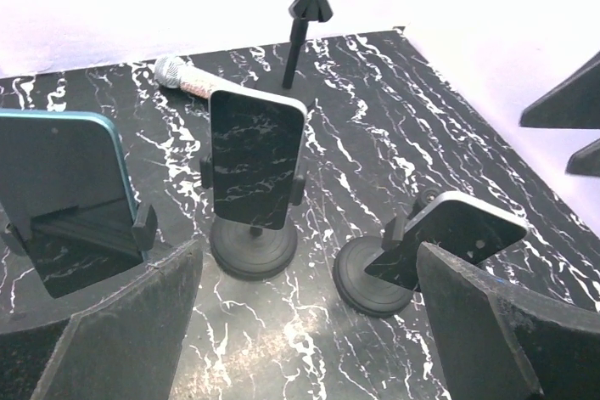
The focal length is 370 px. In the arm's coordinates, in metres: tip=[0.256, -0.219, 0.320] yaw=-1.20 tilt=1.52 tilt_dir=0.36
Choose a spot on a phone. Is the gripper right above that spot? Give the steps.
Phone: pixel (256, 118)
Going straight down, the gripper lands at: (237, 389)
Gap right in the image ~ -0.028 m (measured in the arm's xy plane; from this camera angle, the point appears right of the landing spot)
Gap up in the image ~ 0.136 m
Image right, in the arm's axes = (cos(yaw), sin(yaw)) = (cos(-1.20), sin(-1.20)) = (0.362, -0.932)
Image up, in the arm's axes = (-sin(yaw), cos(yaw)) = (0.932, 0.362)
Move = gap right * image right + gap up * image up = -0.028 * (0.362, -0.932) + 0.136 * (0.932, 0.362) = (0.117, 0.075) m
Goal = tip + move = (0.256, -0.219) + (0.117, 0.075) = (0.373, -0.144) m
Length of the move = sqrt(0.117**2 + 0.075**2) = 0.139 m
Lined up (within 0.02 m)? 0.139 >= 0.02, so no
